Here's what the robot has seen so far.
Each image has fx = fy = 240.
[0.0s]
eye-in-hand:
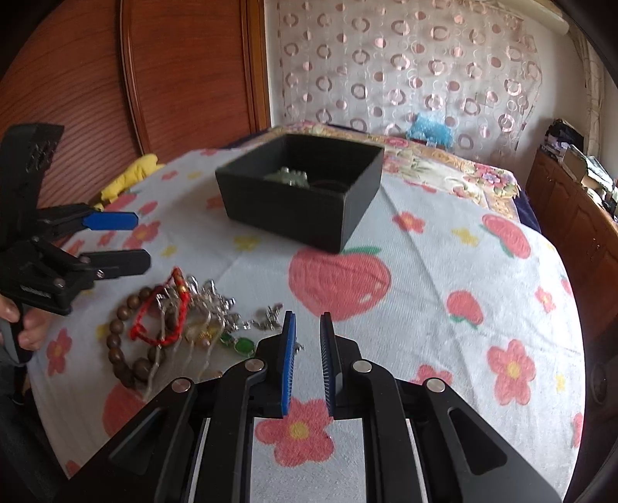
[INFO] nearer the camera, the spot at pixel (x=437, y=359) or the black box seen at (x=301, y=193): The spot at pixel (x=437, y=359).
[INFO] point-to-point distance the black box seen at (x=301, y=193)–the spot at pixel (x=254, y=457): 175 mm.
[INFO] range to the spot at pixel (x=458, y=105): 1300 mm.
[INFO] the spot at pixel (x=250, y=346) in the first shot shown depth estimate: 139 mm.
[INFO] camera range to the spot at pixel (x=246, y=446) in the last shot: 47 mm.
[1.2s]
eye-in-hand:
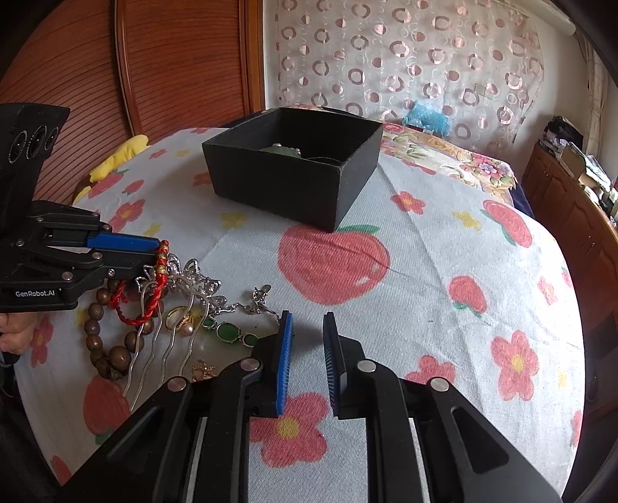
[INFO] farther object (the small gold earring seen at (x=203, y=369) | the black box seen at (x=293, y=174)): The black box.
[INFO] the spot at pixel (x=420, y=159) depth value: 905 mm.
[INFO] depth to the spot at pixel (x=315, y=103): 1837 mm.
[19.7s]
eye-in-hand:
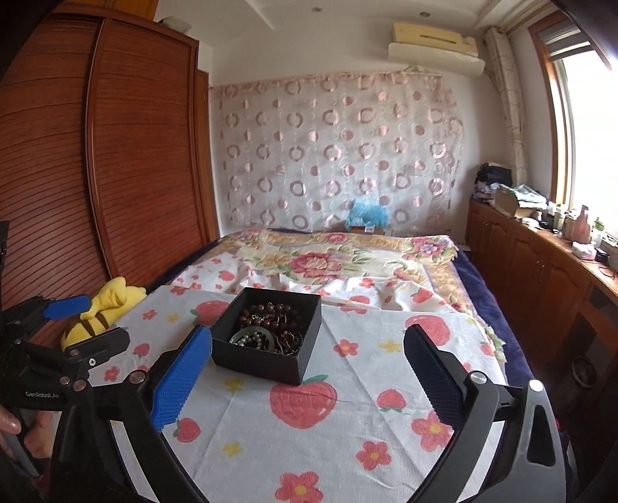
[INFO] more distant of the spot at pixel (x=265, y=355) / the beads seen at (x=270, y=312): The beads seen at (x=270, y=312).
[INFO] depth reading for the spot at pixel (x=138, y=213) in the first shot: 269 mm.
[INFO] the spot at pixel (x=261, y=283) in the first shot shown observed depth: 180 mm.
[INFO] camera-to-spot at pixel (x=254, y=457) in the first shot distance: 94 mm.
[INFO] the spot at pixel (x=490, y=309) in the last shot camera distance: 744 mm.
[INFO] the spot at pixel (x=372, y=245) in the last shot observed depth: 1358 mm.
